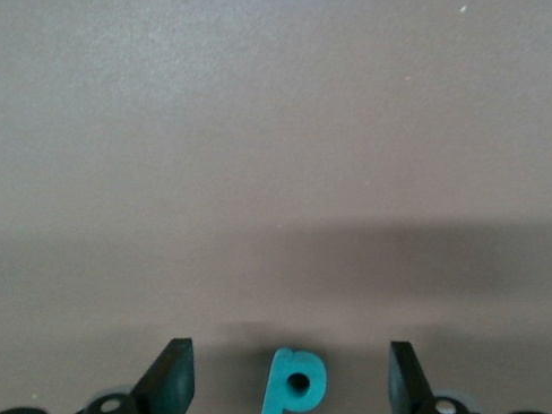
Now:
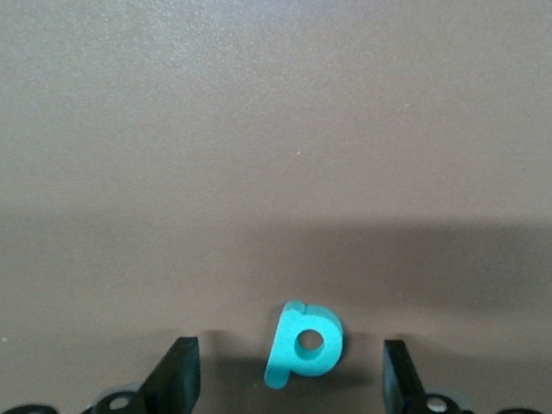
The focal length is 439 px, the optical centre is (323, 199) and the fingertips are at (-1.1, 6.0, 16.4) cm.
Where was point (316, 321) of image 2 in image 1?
[302, 365]
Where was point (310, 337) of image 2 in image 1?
[299, 379]
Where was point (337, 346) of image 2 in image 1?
[322, 385]
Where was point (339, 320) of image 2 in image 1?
[323, 358]
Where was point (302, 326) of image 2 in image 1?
[291, 370]
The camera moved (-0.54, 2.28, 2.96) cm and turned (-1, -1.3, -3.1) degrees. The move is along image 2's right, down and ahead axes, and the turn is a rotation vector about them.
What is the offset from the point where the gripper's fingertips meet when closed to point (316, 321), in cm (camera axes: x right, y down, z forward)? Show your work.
In image 1: (302, 365)
Lens distortion: small
Without the rotation = (302, 365) rotated by (1, 1.3, 3.1) degrees = (303, 355)
Shift in y = 355 − 321 = 34 px
Pixels from centre = 355 − 199 = 156 px
Depth = (focal length × move down − pixels from centre × move ahead) / shift = (439 × 2.28 − 156 × 2.96) / 34 = (1000.92 − 461.76) / 34 = 539.16 / 34 = 15.9 cm
Right of the camera = (x − centre x) × depth / focal length = (316 − 323) × 15.9 / 439 = -0.3 cm
Down from the camera = (y − centre y) × depth / focal length = (321 − 199) × 15.9 / 439 = 4.4 cm
From the fingertips = (right, down, depth) − fingertips = (-0.3, 4.4, 15.9) − (-1.1, 6.0, 16.4) = (0.8, -1.6, -0.5) cm
Is that point where the fingertips would close? maybe
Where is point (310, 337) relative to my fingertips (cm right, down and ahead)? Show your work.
In image 1: (299, 379)
Lens distortion: small
Without the rotation = (299, 379) rotated by (1, 1.3, 3.1) degrees = (300, 369)
Shift in y = 369 − 337 = 32 px
Pixels from centre = 369 − 199 = 170 px
Depth = (focal length × move down − pixels from centre × move ahead) / shift = (439 × 2.28 − 170 × 2.96) / 32 = (1000.92 − 503.2) / 32 = 497.72 / 32 = 15.6 cm
Right of the camera = (x − centre x) × depth / focal length = (310 − 323) × 15.6 / 439 = -0.5 cm
Down from the camera = (y − centre y) × depth / focal length = (337 − 199) × 15.6 / 439 = 4.9 cm
From the fingertips = (right, down, depth) − fingertips = (-0.5, 4.9, 15.6) − (-1.1, 6.0, 16.4) = (0.6, -1.1, -0.8) cm
Is that point where the fingertips would close? maybe
